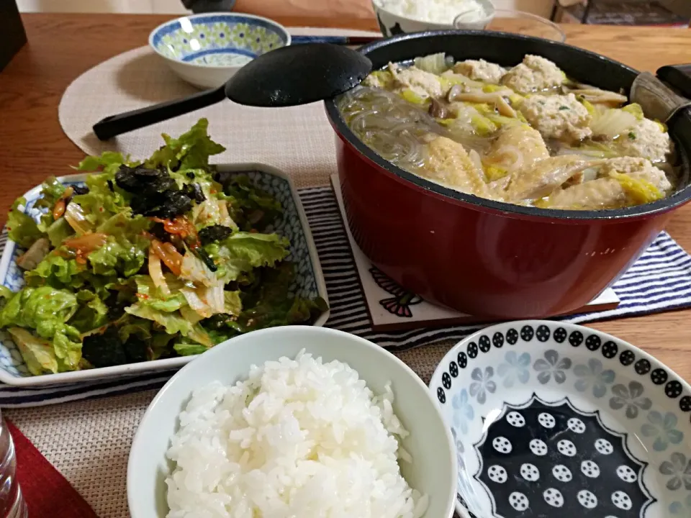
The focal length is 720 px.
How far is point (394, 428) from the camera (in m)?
0.42
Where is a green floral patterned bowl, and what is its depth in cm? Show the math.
Pixel: (215, 44)
Edges: (156, 52), (288, 34)
Size in pixels = √((288 − 156)² + (52 − 34)²) = 133 px
True size ≈ 14.2 cm
Depth = focal length × true size / size in pixels = 720 × 14.2 / 133 = 76.9 cm
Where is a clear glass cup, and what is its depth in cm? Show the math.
Pixel: (520, 25)
Edges: (456, 18), (563, 31)
Size in pixels = √((563 − 456)² + (31 − 18)²) = 108 px
True size ≈ 10.8 cm
Depth = focal length × true size / size in pixels = 720 × 10.8 / 108 = 72.0 cm
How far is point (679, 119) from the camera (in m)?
0.55
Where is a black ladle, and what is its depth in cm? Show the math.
Pixel: (262, 84)
Edges: (93, 127), (368, 58)
Size in pixels = √((368 − 93)² + (127 − 58)²) = 284 px
True size ≈ 20.1 cm
Depth = focal length × true size / size in pixels = 720 × 20.1 / 284 = 51.0 cm
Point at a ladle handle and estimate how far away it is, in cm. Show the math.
Pixel: (155, 114)
Edges: (93, 131), (224, 92)
Size in pixels = √((224 − 93)² + (131 − 92)²) = 137 px
True size ≈ 11.6 cm
Depth = focal length × true size / size in pixels = 720 × 11.6 / 137 = 61.0 cm
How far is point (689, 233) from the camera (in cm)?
60.9
